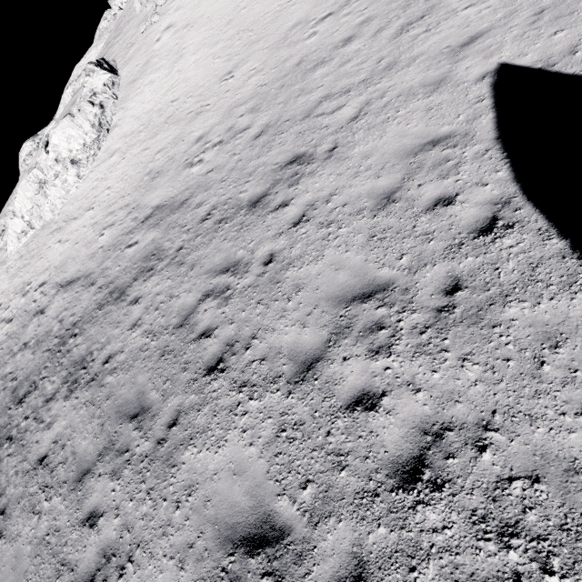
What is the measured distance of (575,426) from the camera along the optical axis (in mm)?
3205

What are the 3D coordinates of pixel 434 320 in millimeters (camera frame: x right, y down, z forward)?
(2259, 466, 4590)

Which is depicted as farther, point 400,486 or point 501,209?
point 501,209

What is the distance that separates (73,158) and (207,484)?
22.5m

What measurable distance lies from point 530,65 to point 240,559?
36.1ft

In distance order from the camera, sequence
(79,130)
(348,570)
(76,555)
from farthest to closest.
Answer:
(79,130)
(76,555)
(348,570)

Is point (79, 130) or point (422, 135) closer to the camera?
point (422, 135)

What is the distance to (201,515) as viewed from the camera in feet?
15.2

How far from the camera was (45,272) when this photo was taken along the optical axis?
16672 mm

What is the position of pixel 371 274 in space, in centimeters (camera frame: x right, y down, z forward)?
(155, -32, 562)

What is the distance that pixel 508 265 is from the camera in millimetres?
4516

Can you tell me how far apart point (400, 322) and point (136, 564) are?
19.0 ft

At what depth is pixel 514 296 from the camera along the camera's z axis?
4234mm

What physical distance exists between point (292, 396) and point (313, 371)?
56 cm

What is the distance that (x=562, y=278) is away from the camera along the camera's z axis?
4.07 m

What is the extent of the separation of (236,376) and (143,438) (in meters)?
2.52

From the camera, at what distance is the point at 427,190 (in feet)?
20.0

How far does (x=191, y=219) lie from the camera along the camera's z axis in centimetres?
1058

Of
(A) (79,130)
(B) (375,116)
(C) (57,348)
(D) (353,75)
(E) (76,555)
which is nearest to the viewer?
(E) (76,555)

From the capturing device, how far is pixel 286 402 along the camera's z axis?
5.00m

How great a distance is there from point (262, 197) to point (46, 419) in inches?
364

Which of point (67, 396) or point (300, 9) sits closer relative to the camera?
point (67, 396)

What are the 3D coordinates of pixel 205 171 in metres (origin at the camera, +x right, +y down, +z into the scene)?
(-3.52, -4.96, 12.06)
